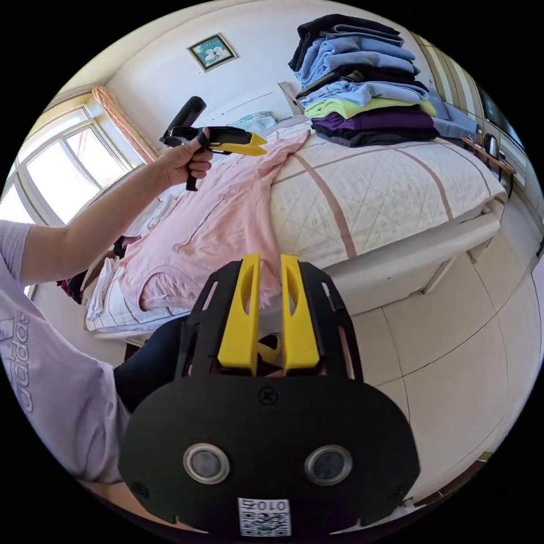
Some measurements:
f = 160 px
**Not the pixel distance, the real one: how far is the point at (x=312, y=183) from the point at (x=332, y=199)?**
Best guess: 4.9 cm.

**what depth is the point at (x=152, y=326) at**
Roughly 34.3 cm.

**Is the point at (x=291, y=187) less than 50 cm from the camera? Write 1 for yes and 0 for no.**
1

